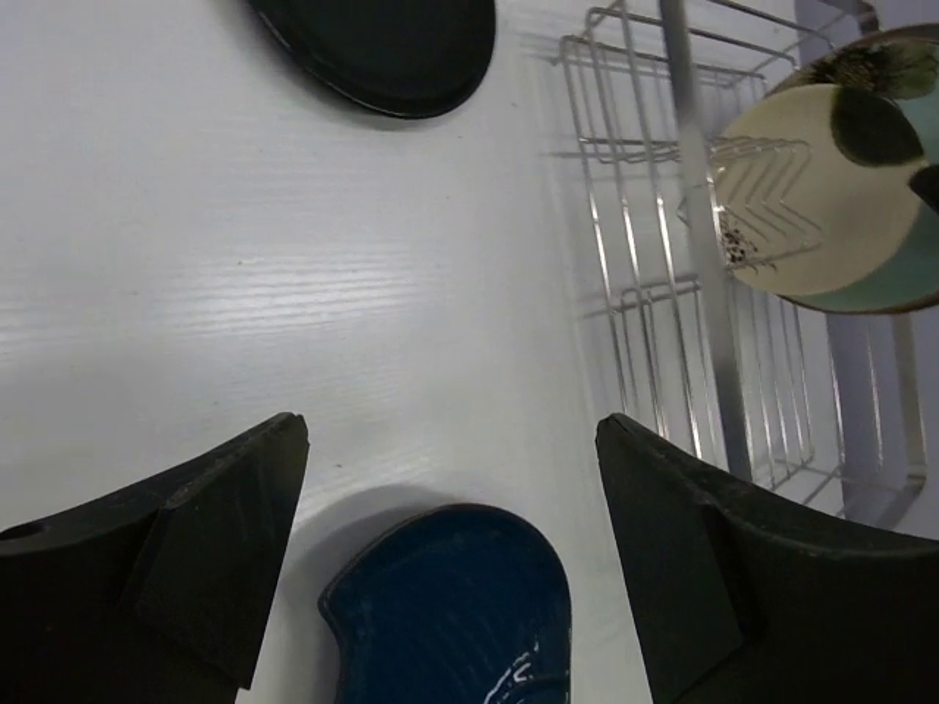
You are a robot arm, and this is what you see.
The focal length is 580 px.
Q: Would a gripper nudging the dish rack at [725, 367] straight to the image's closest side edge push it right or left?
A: right
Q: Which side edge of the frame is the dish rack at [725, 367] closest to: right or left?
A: right
